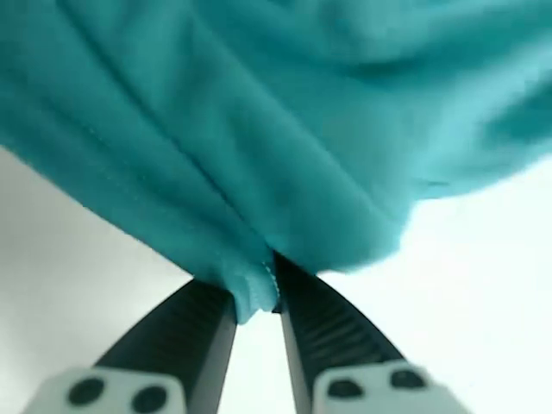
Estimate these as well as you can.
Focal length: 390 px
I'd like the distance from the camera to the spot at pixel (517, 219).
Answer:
I'd estimate 4.7 in.
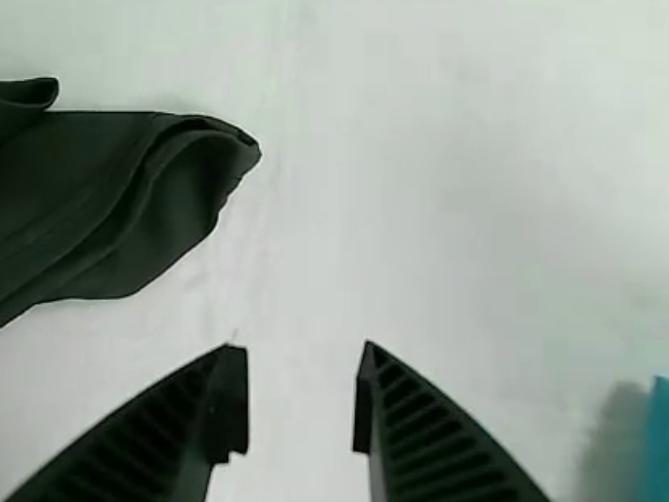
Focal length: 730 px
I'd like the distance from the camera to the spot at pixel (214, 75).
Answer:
I'd estimate 11.1 in.
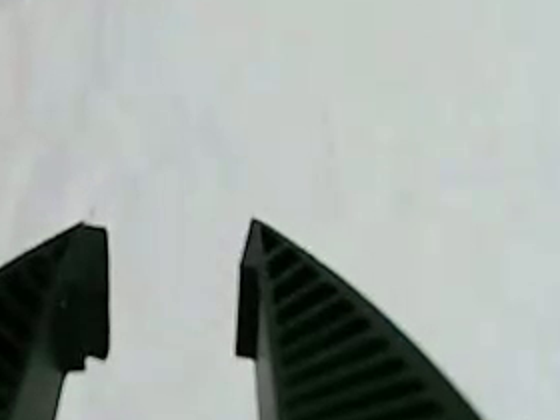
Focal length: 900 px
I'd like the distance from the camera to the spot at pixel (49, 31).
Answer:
I'd estimate 8.5 in.
